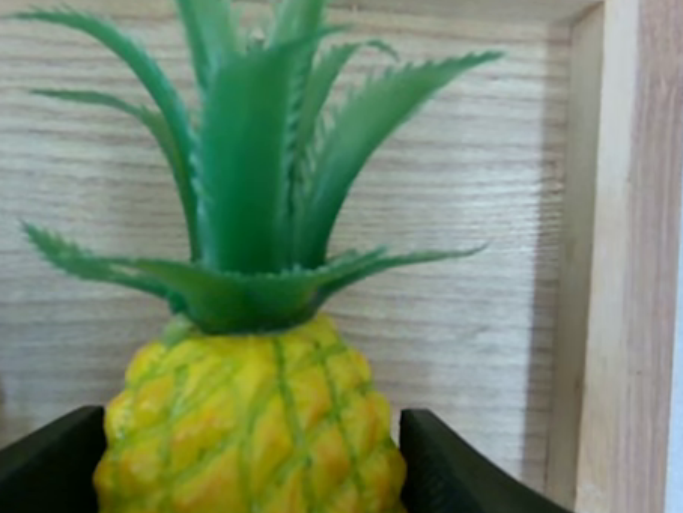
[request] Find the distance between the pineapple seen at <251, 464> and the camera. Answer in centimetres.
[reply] 8.6 centimetres
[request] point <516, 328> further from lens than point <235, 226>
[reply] Yes
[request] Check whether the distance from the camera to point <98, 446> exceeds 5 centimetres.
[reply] Yes
